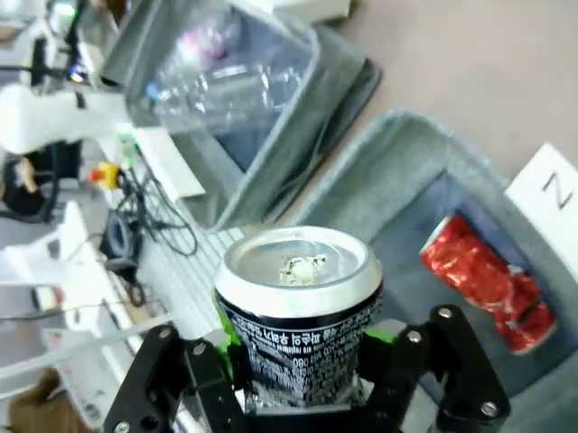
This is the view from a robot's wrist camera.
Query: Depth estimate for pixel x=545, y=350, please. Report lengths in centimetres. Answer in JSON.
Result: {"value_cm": 21.4}
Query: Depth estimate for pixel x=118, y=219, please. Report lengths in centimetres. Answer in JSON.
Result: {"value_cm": 80.5}
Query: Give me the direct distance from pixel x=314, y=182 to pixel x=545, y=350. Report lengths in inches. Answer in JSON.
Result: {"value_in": 11.4}
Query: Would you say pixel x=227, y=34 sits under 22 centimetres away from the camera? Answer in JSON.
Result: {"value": false}
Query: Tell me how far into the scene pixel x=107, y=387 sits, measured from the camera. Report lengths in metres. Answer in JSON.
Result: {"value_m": 0.802}
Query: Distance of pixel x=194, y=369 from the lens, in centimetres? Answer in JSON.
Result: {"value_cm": 9.3}
